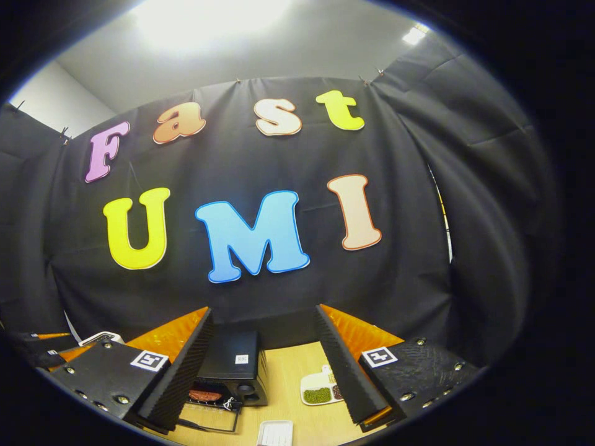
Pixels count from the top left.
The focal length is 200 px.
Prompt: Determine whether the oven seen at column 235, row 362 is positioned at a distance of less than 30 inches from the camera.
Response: yep

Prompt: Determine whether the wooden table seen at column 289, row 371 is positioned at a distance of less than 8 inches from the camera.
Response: nope

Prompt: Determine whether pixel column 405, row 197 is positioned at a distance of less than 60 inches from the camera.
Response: yep

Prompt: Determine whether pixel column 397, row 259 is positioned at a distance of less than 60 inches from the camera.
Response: yep

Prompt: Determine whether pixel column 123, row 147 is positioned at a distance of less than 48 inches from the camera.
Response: yep

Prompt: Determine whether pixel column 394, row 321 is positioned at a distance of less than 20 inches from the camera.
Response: nope

